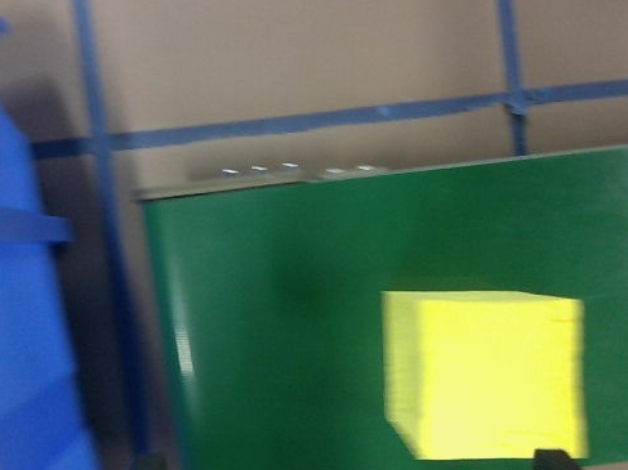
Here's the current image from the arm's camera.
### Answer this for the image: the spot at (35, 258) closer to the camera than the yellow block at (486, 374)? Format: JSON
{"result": false}

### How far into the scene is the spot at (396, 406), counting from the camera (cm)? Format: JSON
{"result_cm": 27.0}

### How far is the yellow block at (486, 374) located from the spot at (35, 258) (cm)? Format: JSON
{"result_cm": 22.2}

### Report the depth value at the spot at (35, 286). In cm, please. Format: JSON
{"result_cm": 29.1}

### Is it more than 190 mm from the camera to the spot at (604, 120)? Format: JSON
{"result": true}

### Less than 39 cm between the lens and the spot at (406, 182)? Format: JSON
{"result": true}

